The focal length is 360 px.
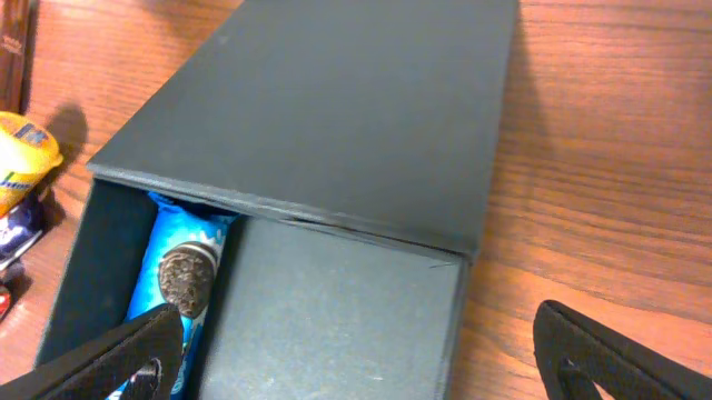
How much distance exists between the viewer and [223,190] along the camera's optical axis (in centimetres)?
16.8

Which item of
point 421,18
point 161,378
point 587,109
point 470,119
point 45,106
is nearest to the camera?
point 161,378

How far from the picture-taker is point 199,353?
0.784 feet

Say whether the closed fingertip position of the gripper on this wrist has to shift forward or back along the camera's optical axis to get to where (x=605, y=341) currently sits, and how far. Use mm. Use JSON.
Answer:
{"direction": "back", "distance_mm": 24}

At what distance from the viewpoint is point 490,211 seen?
0.205 meters

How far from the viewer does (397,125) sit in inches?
7.02

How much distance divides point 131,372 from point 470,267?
0.107 m

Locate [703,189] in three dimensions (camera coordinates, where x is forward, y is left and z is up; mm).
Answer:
(177, -173, 4)

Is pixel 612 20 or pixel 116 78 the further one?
pixel 116 78

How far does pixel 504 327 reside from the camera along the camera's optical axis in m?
0.191

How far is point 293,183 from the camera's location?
0.163 m

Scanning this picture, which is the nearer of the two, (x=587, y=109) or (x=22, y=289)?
(x=587, y=109)

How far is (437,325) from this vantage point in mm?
200

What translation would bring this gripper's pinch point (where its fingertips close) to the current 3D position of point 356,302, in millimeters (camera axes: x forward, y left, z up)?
(120, -3, -28)

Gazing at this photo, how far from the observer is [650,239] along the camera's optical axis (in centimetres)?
17.9

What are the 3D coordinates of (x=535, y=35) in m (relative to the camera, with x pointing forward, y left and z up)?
(0.215, -0.110, 0.098)

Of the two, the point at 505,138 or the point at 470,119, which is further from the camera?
the point at 505,138

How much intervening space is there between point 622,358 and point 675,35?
21.4cm

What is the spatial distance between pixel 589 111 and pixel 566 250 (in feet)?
0.258

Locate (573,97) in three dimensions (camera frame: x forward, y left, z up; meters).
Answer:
(0.202, -0.125, 0.057)

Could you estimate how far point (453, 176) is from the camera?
153mm

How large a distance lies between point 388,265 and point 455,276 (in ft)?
0.126

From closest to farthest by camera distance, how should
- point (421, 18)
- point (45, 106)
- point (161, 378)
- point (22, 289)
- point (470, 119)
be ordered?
point (161, 378)
point (470, 119)
point (421, 18)
point (22, 289)
point (45, 106)

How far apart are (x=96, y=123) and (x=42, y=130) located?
44mm

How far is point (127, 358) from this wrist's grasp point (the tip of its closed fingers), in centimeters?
5.1

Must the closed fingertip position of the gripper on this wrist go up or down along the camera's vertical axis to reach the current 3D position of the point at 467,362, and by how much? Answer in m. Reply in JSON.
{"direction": "down", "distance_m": 0.054}

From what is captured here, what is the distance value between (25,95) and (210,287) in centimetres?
30.3
